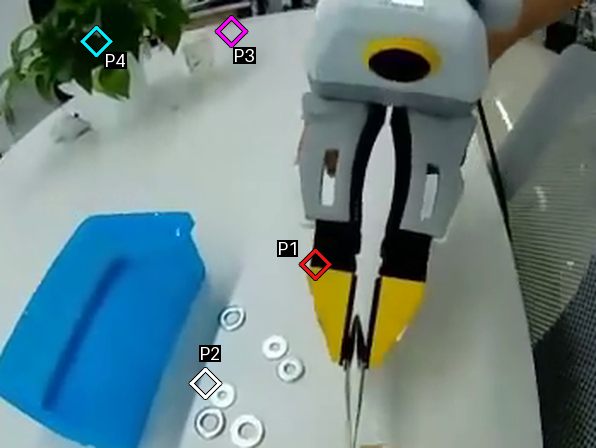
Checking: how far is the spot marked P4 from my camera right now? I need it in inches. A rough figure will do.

18

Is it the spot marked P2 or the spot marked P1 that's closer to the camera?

spot marked P1

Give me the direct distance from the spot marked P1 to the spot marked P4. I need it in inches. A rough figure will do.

22

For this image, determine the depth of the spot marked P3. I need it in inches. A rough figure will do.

50

